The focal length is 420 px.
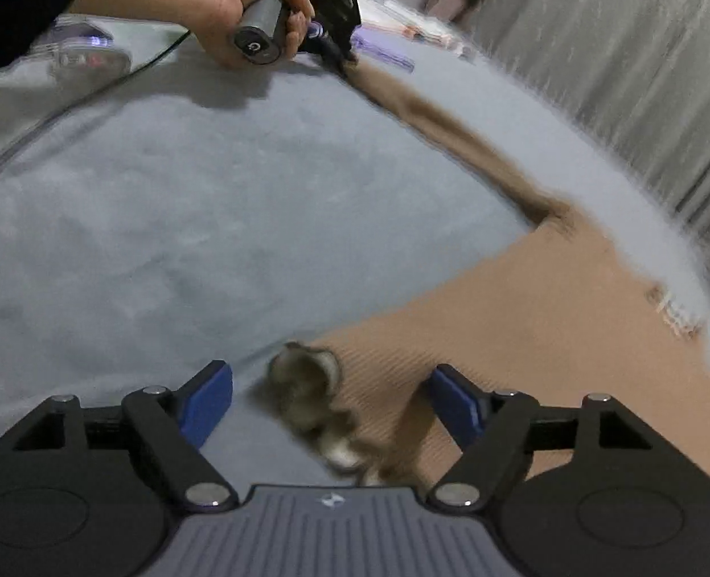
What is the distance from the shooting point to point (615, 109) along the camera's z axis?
197.8 centimetres

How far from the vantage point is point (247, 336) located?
16.0cm

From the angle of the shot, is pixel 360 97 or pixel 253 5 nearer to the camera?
pixel 253 5

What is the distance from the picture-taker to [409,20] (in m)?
1.059

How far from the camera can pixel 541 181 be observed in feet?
1.628

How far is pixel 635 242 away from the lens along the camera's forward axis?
560 mm

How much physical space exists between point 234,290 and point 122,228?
58 millimetres

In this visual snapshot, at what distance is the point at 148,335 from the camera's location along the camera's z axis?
140mm

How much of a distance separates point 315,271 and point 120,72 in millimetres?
222

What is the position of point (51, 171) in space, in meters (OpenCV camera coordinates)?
(-0.149, -0.056, 0.164)

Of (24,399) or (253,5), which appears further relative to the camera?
(253,5)

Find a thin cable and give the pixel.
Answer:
[66,109]

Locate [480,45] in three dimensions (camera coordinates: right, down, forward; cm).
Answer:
(84.4, -157.1, 236.4)

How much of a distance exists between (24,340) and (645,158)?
269.4 cm

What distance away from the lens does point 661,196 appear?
1.968m

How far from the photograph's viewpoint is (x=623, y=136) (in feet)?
6.559

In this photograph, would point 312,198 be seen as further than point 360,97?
No

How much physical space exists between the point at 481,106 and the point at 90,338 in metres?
0.705
